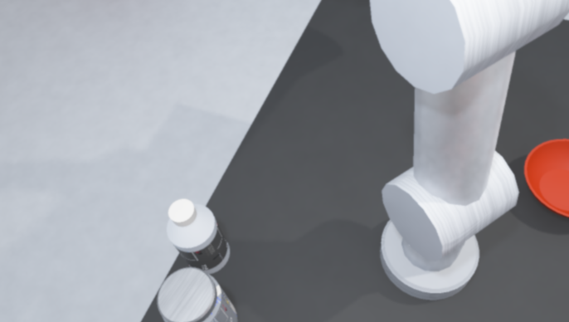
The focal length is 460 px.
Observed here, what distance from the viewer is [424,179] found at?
43.0cm

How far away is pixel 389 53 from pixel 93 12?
216.9 centimetres

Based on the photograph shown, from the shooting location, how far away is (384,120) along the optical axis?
74.6cm

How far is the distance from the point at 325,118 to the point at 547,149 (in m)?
0.333

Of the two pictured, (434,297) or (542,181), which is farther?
(542,181)

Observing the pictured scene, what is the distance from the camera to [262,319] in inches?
23.21

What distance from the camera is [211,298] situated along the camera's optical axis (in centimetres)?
49.1

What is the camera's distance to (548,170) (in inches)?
25.84

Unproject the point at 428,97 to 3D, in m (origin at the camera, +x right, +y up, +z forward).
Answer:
(0.112, 0.049, 0.356)

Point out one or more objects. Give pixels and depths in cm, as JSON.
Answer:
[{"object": "bottle", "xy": [197, 236], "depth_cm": 55.6}, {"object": "jar", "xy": [197, 309], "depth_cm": 48.6}]

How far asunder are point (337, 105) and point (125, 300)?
3.178ft

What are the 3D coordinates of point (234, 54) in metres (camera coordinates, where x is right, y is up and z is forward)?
(-0.207, 0.442, 1.928)

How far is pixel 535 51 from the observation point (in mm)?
795

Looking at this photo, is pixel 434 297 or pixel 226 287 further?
pixel 226 287

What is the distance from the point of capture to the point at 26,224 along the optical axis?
5.155ft

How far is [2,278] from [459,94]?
1.575 m

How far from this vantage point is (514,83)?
2.492 ft
